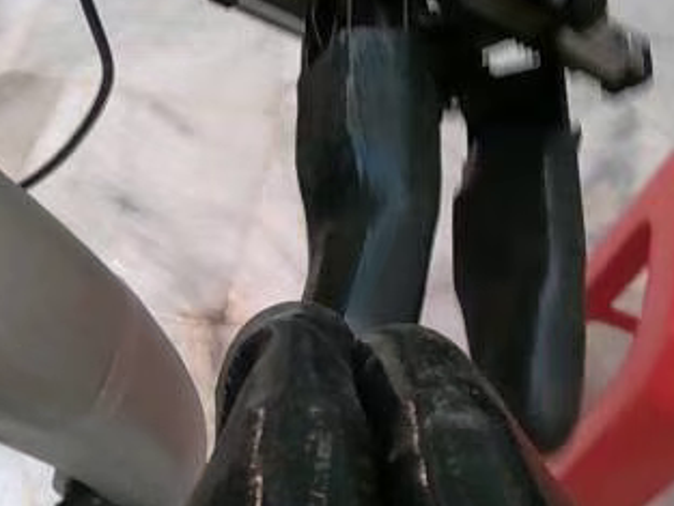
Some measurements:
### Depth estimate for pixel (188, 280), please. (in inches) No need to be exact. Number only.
40

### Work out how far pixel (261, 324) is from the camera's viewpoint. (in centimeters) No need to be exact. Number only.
9

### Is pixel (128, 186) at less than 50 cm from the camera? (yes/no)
No

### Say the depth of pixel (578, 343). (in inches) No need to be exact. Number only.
6

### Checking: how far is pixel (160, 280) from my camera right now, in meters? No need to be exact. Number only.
1.03

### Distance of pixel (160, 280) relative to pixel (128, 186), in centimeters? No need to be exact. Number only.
16

